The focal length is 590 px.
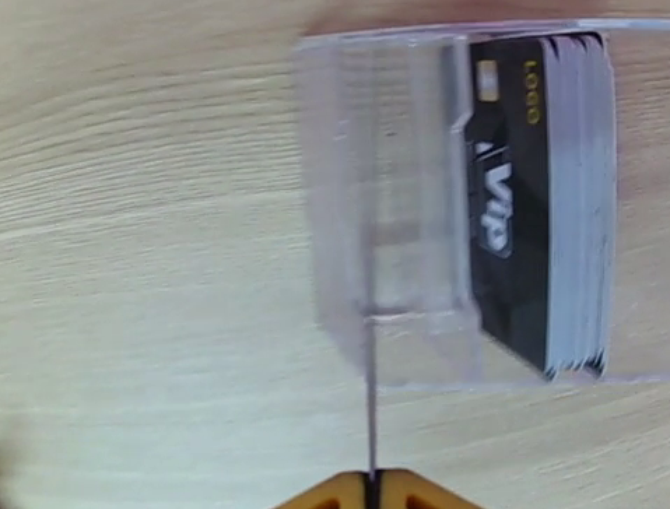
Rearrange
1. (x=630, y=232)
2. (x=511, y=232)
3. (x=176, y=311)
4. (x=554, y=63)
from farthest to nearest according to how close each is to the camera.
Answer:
1. (x=176, y=311)
2. (x=630, y=232)
3. (x=511, y=232)
4. (x=554, y=63)

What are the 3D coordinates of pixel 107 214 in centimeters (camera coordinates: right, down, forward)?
(-8.9, -1.4, 21.7)

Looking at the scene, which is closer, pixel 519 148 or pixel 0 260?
pixel 519 148

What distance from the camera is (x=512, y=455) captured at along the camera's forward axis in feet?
0.778

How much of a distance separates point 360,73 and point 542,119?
0.264 feet

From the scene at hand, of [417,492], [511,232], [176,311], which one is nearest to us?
[417,492]

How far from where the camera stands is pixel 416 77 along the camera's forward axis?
19.3cm

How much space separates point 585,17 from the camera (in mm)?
181

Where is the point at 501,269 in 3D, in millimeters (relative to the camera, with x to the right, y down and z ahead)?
(46, 4, 158)

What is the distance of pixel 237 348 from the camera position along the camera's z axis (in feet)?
0.753

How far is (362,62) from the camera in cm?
19.3

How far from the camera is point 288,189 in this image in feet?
0.683

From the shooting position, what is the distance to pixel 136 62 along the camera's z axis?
198mm

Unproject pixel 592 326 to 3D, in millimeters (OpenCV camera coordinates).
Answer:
(67, 20, 143)

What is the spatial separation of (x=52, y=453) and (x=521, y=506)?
0.751ft

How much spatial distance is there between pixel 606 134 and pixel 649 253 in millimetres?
101

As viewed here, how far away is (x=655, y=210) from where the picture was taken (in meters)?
0.200

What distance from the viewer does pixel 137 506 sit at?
0.863 ft

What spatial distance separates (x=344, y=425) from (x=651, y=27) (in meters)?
0.197

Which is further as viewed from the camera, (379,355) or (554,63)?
(379,355)

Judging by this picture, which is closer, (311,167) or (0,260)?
(311,167)

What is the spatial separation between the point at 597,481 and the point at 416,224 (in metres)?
0.155

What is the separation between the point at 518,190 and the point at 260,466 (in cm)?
17.0
